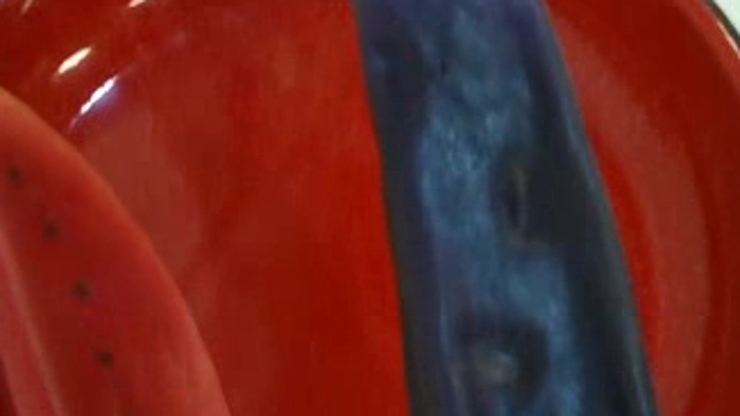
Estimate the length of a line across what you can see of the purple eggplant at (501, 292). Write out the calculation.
Physical span ≈ 3.0 cm
Edges: (402, 309), (624, 271)
Apparent span = √((624 - 402)² + (309 - 271)²) = 225 px
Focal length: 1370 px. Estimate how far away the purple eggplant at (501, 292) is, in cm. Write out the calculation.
Distance = focal length · physical span / apparent span = 1370 · 3.0 / 225 = 18.3 cm
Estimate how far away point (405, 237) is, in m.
0.18
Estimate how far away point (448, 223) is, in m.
0.18
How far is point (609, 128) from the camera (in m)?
0.38
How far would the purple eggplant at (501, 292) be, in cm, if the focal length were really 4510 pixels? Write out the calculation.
Distance = focal length · physical span / apparent span = 4510 · 3.0 / 225 = 60.1 cm
